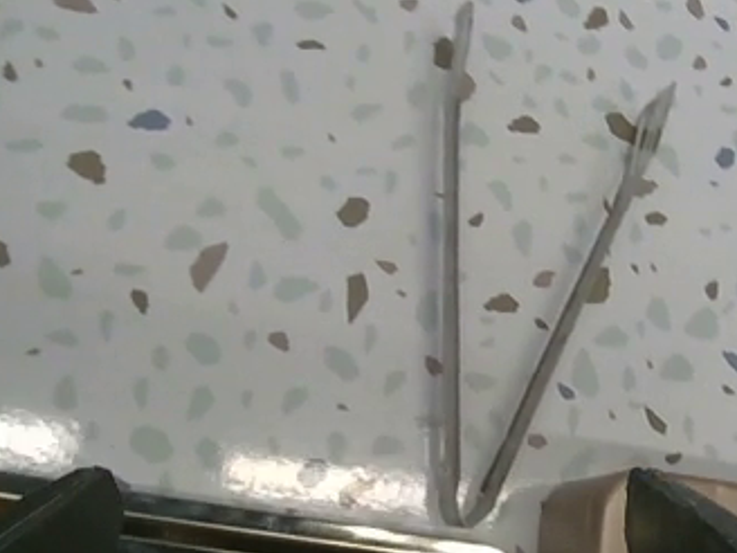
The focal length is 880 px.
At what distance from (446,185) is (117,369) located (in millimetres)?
193

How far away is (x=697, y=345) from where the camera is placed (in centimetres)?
48.1

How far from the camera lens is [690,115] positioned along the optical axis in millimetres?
529

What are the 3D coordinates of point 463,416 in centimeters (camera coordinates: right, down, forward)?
(4.8, 7.1, 43.6)

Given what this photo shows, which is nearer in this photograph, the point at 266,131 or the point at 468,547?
the point at 468,547

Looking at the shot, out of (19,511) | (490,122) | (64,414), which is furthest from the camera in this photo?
(490,122)

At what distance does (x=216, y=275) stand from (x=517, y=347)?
15.8 cm

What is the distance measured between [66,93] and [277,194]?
0.112m

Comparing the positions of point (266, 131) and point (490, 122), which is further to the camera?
point (490, 122)

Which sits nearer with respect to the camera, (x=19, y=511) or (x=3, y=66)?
(x=19, y=511)

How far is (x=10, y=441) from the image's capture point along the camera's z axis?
1.264ft

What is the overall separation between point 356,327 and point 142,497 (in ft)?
0.424

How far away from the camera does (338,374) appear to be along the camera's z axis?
428 millimetres

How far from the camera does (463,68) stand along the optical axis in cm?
49.7

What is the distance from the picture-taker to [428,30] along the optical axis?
0.502 metres

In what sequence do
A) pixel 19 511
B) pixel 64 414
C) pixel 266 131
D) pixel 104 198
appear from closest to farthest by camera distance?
1. pixel 19 511
2. pixel 64 414
3. pixel 104 198
4. pixel 266 131

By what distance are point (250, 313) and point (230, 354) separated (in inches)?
0.88

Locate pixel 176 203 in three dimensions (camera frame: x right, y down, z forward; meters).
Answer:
(-0.093, -0.035, 0.437)

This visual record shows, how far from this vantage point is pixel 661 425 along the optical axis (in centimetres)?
46.1

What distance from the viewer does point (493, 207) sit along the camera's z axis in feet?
1.566

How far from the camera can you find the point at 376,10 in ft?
1.633

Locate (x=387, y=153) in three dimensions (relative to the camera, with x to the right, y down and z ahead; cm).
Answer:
(1.1, -6.4, 47.2)
